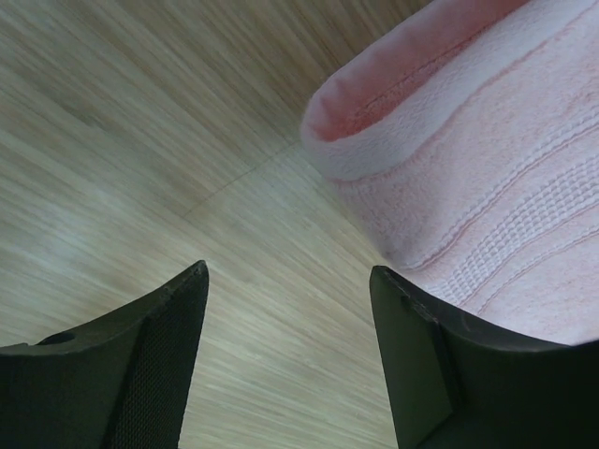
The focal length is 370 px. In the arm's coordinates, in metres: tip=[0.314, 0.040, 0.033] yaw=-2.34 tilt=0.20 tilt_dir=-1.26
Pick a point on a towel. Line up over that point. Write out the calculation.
Towel: pixel (498, 222)
Where the gripper would land: (287, 234)
Offset right in the image: about 0.087 m
Offset up in the image: about 0.016 m
Image right, in the arm's axes = (cos(yaw), sin(yaw)) = (cos(-2.34), sin(-2.34)) = (-0.696, -0.718)
Image up, in the arm's axes = (-sin(yaw), cos(yaw)) = (0.718, -0.696)
Move = offset right * image right + offset up * image up = 0.087 * (-0.696, -0.718) + 0.016 * (0.718, -0.696) = (-0.049, -0.074) m
New position = tip + move = (0.314, 0.040) + (-0.049, -0.074) = (0.265, -0.034) m
Distance to move = sqrt((-0.049)^2 + (-0.074)^2) = 0.089 m
Already lined up (within 0.02 m)? 0.089 >= 0.02, so no
